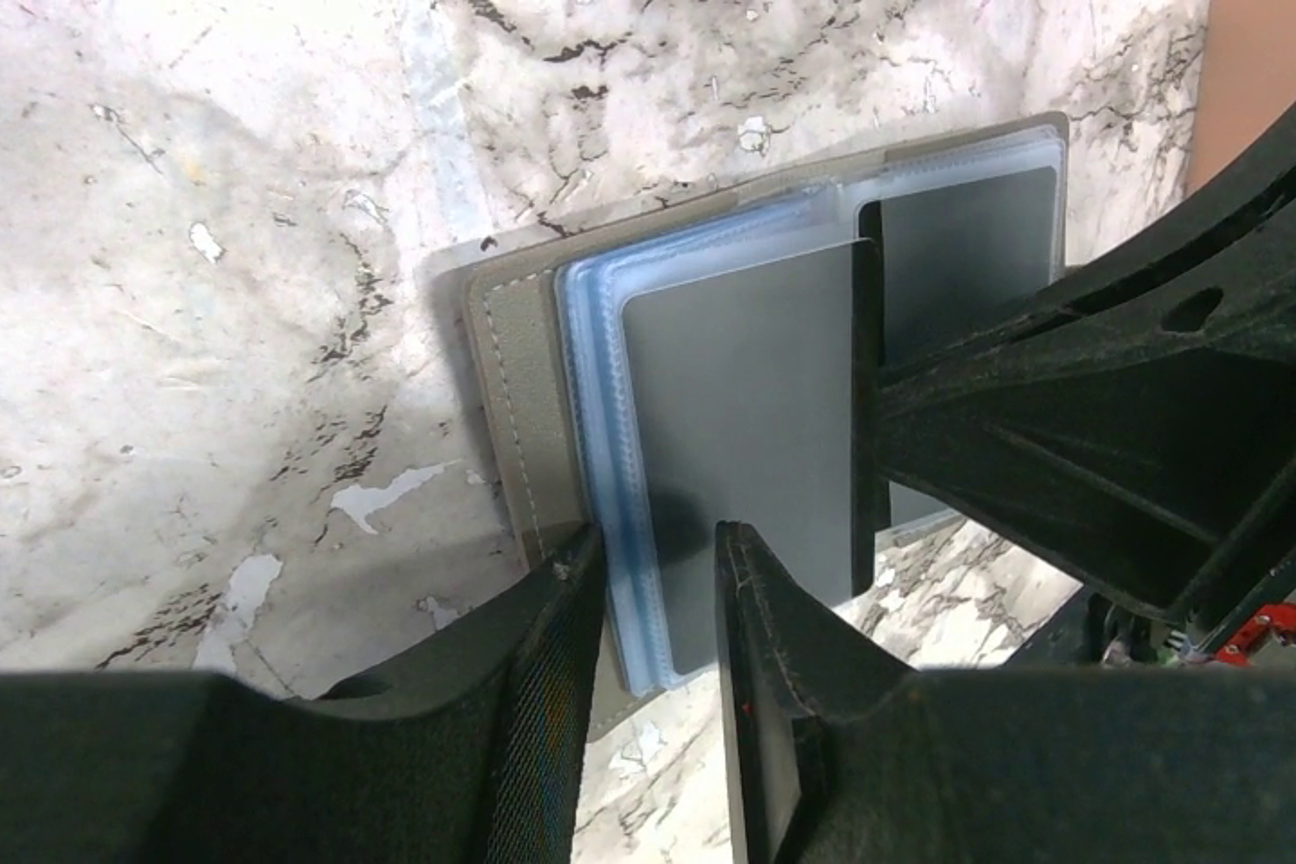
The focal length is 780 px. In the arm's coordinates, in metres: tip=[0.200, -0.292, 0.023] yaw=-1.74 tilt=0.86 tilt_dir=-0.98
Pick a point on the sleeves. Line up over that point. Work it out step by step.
Sleeves: at (738, 432)
Going straight down, the gripper lands at: (643, 530)
Error right in the picture ≈ 0.021 m
Error up in the picture ≈ 0.017 m
Picture right, in the arm's axes = (cos(yaw), sin(yaw)) = (cos(-1.74), sin(-1.74)) = (-0.168, -0.986)
Picture up, in the arm's axes = (-sin(yaw), cos(yaw)) = (0.986, -0.168)
Move = error right × picture right + error up × picture up = 0.021 × (-0.168, -0.986) + 0.017 × (0.986, -0.168) = (0.013, -0.024) m
Target = tip + move = (0.200, -0.292) + (0.013, -0.024) = (0.213, -0.316) m
Distance to move = √(0.013² + (-0.024)²) = 0.027 m
Lined up to begin with (within 0.02 m)? 0.027 ≥ 0.02, so no
